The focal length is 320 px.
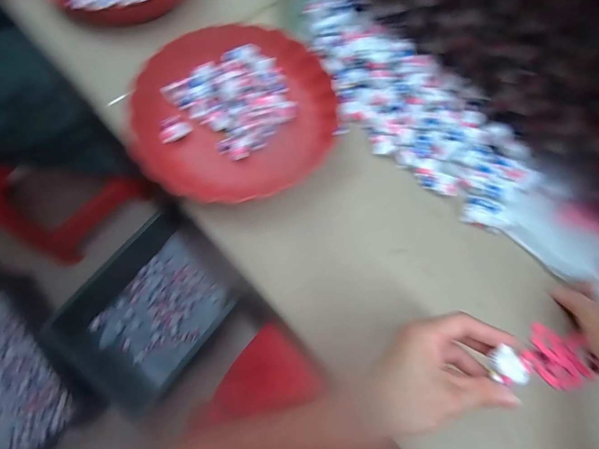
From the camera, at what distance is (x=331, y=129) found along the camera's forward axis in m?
0.410

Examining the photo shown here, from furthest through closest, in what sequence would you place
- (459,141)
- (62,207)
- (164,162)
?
(62,207) > (459,141) > (164,162)

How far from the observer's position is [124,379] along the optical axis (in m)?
0.817

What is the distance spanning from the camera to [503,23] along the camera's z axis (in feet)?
1.165

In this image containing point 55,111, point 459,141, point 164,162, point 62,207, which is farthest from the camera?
point 62,207

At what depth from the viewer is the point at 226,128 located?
0.394m

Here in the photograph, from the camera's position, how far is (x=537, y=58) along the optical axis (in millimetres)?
355

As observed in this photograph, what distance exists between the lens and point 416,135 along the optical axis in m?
0.395

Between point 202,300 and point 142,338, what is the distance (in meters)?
0.198

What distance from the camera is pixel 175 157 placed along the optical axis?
365 millimetres

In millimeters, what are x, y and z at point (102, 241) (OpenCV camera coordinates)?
(-646, 55, 1027)

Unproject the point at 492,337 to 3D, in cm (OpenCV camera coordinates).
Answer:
(15.3, 9.0, 25.9)

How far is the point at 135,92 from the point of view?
0.366 m

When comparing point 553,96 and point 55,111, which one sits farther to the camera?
point 55,111

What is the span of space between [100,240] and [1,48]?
0.601m

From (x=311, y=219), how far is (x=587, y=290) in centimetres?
29.5

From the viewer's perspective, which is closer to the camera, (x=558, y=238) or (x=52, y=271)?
(x=558, y=238)

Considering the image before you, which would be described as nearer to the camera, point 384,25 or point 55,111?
point 384,25

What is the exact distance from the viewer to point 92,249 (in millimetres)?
1021

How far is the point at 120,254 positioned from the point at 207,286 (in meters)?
0.277

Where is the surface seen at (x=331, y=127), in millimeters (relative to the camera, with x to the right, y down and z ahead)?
(41, -126, 410)

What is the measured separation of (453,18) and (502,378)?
1.239 ft

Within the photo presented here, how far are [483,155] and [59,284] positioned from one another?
115.8 centimetres
